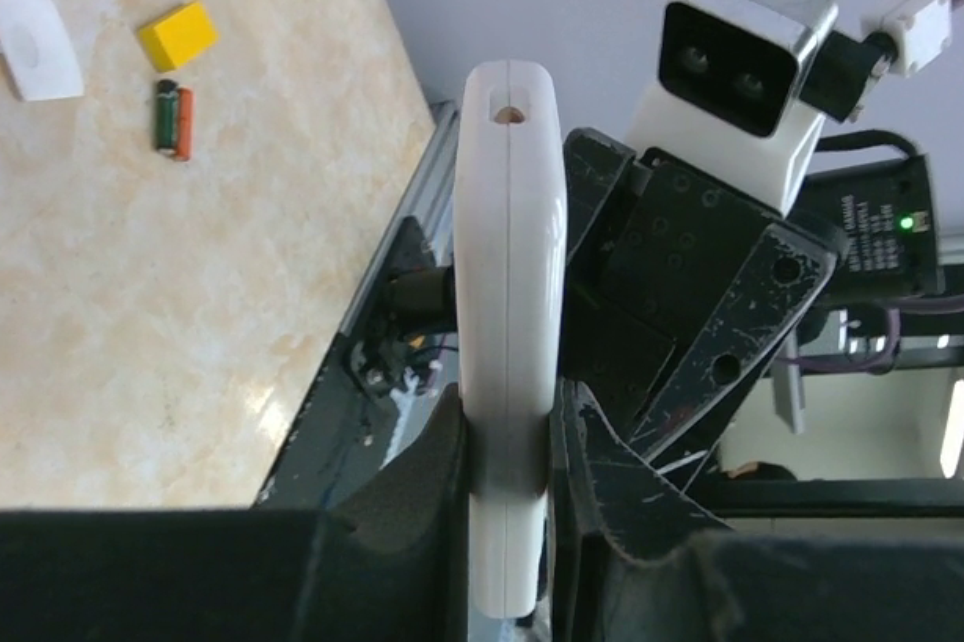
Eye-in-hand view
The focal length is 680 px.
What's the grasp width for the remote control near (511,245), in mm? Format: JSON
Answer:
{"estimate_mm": 16}
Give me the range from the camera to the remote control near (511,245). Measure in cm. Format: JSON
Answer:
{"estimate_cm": 9.8}
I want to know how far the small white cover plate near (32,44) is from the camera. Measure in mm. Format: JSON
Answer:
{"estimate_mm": 317}
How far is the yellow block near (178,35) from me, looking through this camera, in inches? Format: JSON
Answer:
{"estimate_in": 15.5}
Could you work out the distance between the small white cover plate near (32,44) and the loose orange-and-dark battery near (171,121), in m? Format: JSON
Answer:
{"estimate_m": 0.079}
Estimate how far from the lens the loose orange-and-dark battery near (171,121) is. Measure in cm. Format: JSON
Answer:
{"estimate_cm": 38.8}
